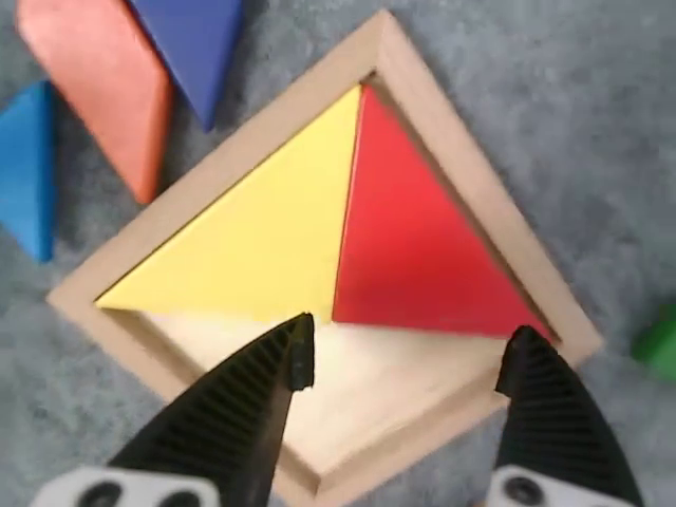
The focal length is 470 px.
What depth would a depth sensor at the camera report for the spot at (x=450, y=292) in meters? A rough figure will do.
0.14

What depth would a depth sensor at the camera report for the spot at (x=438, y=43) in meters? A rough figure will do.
0.13

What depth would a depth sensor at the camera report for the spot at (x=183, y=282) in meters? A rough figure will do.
0.14

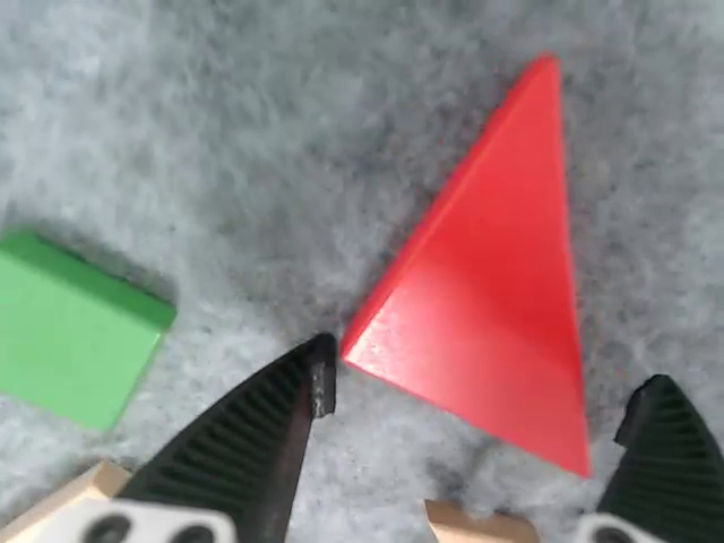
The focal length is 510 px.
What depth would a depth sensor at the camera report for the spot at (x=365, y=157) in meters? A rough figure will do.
0.10

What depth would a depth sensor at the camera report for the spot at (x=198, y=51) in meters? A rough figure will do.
0.09

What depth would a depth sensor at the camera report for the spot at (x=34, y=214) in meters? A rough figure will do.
0.10

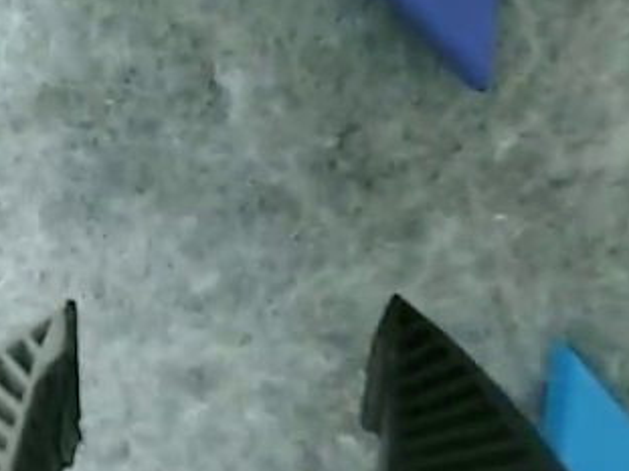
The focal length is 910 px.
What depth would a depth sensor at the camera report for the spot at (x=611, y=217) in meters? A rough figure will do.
0.15

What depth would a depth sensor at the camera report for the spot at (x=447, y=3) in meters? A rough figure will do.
0.13

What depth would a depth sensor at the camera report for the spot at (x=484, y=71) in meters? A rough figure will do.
0.13

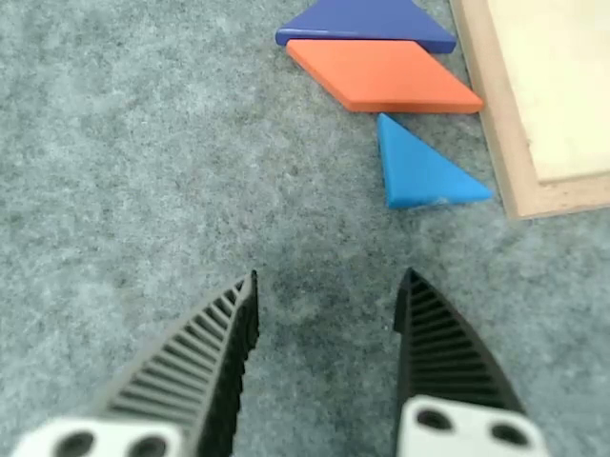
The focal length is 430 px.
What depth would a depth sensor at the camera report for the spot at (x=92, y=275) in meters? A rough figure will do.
0.15

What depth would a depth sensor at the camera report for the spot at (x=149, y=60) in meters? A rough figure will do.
0.17

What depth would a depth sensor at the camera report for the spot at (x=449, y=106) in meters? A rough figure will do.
0.15

